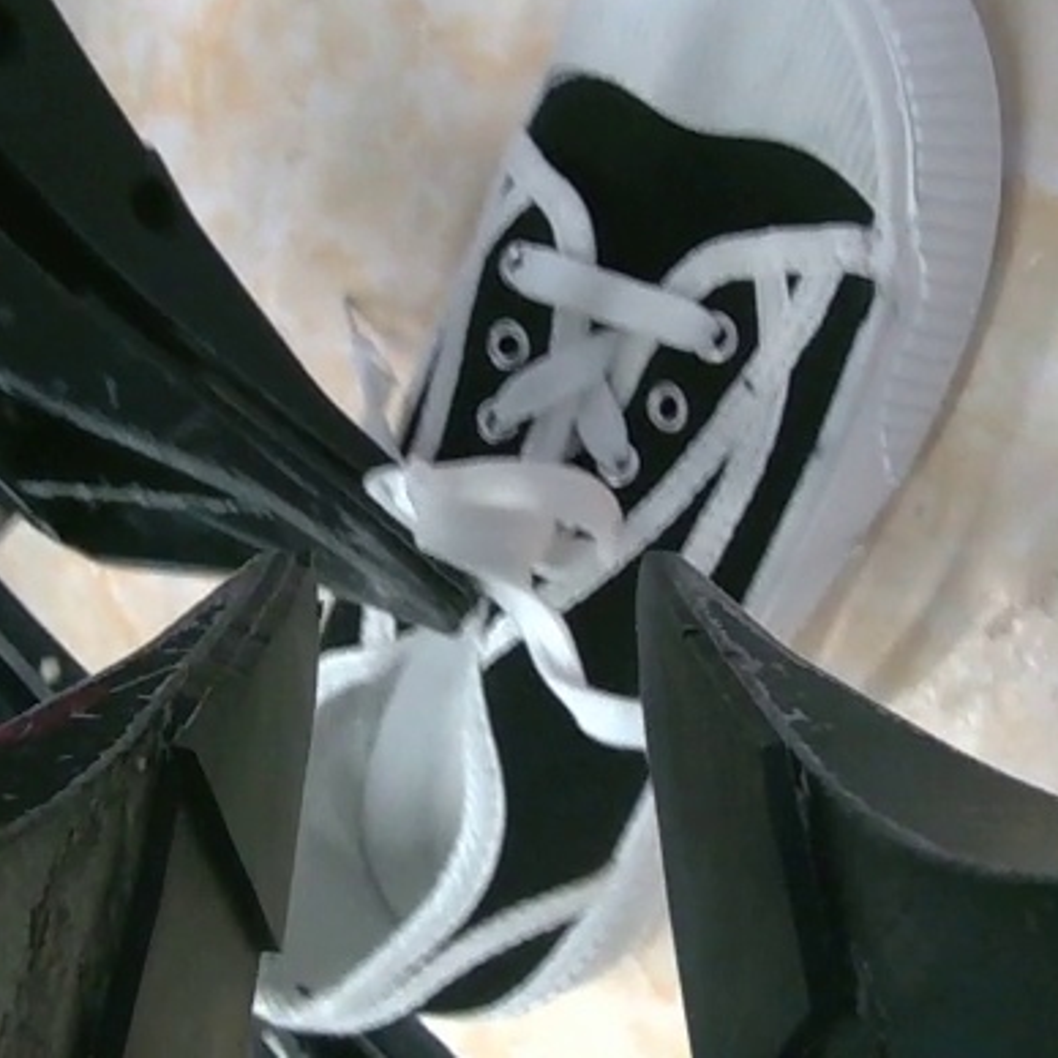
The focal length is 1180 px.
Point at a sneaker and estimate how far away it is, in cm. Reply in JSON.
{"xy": [704, 336], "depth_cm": 21.2}
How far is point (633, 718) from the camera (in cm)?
19.2
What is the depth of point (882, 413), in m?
0.212
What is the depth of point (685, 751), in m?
0.112
